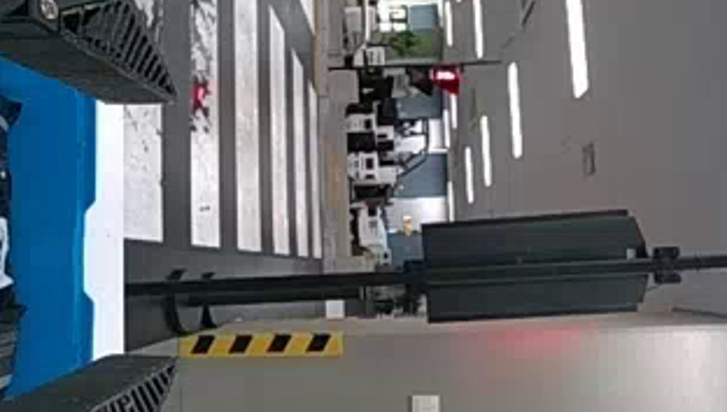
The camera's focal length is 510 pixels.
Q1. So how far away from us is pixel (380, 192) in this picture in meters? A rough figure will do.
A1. 7.3 m

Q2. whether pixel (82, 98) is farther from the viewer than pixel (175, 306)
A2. no

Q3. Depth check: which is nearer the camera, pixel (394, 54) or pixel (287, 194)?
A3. pixel (287, 194)

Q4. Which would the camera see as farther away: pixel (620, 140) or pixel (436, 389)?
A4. pixel (620, 140)

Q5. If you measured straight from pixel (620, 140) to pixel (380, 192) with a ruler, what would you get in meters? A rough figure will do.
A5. 4.1 m

